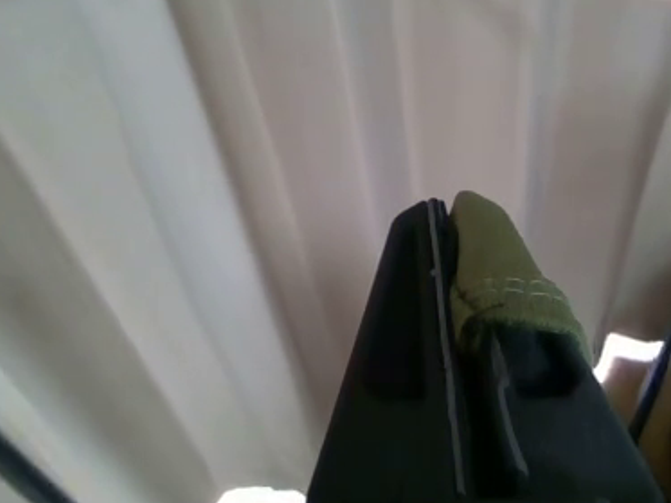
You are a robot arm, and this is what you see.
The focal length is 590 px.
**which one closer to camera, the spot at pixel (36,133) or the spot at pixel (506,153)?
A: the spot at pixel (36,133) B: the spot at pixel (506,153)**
A

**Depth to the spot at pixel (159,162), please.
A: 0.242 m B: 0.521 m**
B

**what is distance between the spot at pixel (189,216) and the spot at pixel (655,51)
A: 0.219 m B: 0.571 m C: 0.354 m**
B

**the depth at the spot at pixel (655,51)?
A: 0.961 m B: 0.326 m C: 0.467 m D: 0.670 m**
D

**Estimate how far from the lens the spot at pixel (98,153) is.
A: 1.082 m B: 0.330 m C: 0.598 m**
C

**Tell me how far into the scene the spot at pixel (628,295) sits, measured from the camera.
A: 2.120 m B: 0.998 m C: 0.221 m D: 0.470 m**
B

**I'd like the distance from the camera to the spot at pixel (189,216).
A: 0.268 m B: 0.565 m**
B

